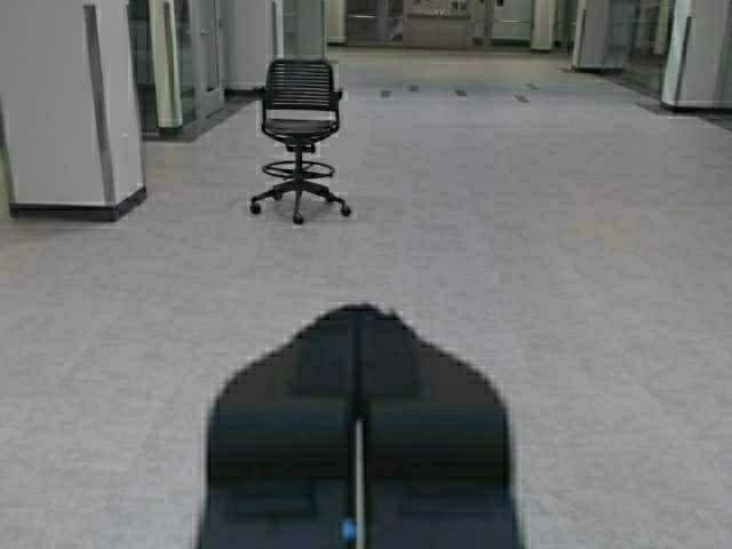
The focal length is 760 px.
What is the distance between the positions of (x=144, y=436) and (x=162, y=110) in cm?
494.9

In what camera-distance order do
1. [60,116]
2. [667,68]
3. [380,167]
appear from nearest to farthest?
[60,116]
[380,167]
[667,68]

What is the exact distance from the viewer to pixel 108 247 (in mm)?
3910

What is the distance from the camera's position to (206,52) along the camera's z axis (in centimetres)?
793.9

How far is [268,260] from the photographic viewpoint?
3773 mm

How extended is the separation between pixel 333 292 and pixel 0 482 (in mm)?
1660

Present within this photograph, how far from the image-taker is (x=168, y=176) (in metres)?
5.36

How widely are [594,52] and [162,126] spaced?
8.88m

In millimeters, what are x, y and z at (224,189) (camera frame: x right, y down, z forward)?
(-944, -703, 5050)

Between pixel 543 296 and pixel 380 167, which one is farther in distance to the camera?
pixel 380 167

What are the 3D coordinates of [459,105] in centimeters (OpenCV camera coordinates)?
(109.4, -224.0, 897.5)

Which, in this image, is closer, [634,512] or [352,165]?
[634,512]

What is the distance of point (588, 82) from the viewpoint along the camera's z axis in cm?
1169.9

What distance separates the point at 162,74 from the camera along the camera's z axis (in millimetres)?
6531

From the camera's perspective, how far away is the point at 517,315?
3197mm

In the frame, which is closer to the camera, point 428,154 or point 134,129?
point 134,129

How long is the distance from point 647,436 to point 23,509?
1.79m

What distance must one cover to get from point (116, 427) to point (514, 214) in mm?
3012

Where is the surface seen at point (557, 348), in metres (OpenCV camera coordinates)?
(0.732, 0.206, 2.909)

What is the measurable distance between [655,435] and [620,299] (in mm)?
1159

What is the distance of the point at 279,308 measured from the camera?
126.35 inches

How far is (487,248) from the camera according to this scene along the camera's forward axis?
4.03 meters

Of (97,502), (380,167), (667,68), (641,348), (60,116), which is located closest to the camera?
(97,502)
